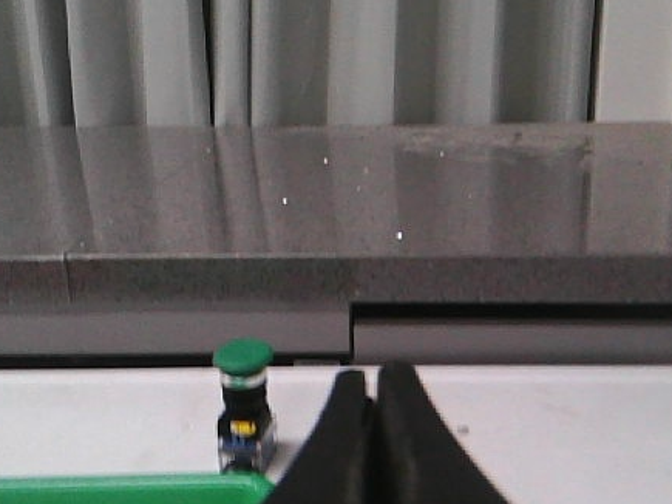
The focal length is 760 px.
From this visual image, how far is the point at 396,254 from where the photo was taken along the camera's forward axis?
0.60m

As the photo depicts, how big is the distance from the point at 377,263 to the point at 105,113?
791 mm

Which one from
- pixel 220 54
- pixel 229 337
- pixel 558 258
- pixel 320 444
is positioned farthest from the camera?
pixel 220 54

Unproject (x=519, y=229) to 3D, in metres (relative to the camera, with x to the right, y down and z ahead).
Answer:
(0.158, -0.019, 0.647)

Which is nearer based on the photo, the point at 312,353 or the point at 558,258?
the point at 558,258

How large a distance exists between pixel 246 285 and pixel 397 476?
0.53 meters

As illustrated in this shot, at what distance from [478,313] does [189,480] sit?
0.29 metres

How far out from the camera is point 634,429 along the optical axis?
0.53 m

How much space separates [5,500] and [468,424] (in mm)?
297

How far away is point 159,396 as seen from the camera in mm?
600

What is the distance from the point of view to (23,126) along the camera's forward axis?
50.09 inches

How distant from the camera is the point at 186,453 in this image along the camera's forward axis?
52.5cm

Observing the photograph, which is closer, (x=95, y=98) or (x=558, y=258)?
(x=558, y=258)

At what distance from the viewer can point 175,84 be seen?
119.5 centimetres

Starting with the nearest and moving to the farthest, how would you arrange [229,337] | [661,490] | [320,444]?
[320,444]
[661,490]
[229,337]

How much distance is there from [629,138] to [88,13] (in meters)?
0.82

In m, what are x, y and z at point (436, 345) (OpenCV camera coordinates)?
(0.084, 0.078, 0.633)

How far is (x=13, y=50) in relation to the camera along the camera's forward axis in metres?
1.23

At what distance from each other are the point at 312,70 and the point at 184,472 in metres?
0.84

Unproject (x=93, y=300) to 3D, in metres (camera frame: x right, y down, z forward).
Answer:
(-0.194, 0.038, 0.623)

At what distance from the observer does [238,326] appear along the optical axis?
2.089ft

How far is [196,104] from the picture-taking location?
3.936 ft

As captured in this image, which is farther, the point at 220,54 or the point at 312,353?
the point at 220,54
